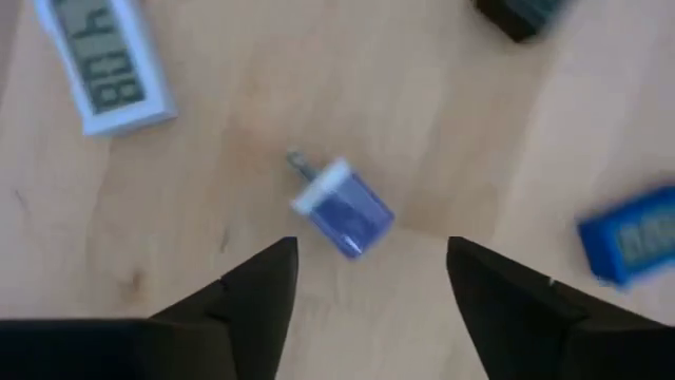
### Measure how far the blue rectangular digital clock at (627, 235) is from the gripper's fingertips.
14.2 centimeters

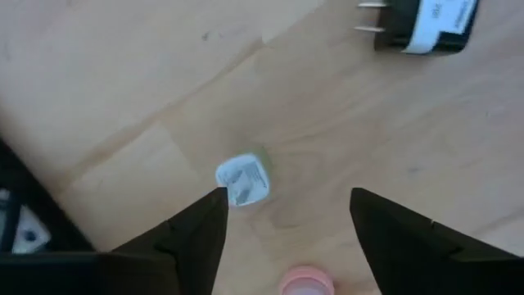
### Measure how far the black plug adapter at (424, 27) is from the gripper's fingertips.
10.9 centimeters

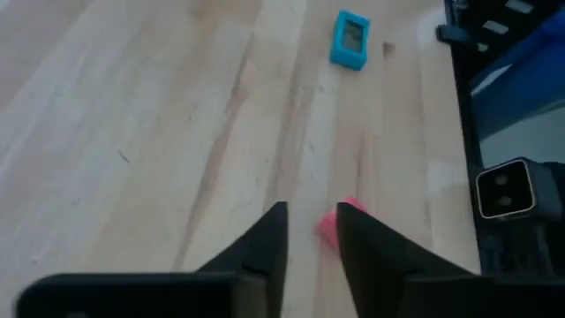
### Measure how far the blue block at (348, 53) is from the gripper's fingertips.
21.1 centimeters

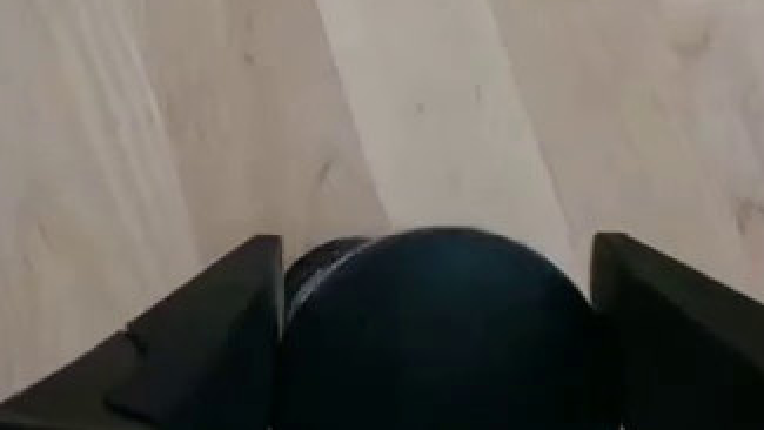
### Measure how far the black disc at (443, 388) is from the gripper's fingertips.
2.2 centimeters

